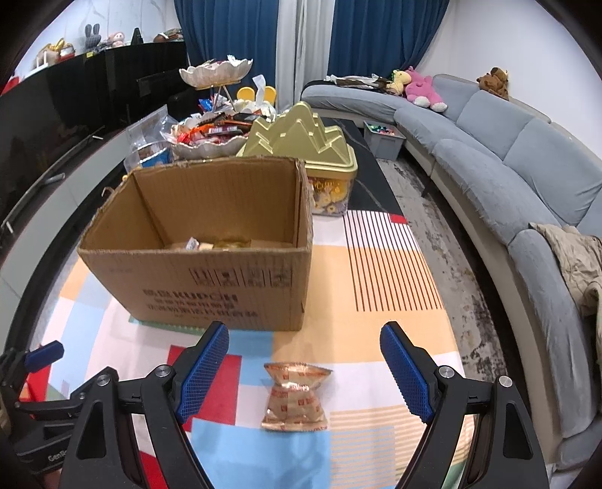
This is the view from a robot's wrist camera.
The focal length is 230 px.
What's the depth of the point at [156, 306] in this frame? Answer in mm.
217 mm.

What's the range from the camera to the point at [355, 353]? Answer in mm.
Roughly 261 mm from the viewpoint.

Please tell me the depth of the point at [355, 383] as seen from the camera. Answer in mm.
It's roughly 235 mm from the lens.

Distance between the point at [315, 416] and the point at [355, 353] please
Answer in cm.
Straight line: 9.4 cm.

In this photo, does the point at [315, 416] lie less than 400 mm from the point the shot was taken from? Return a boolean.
true

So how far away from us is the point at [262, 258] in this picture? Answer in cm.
Close to 16.0 cm.

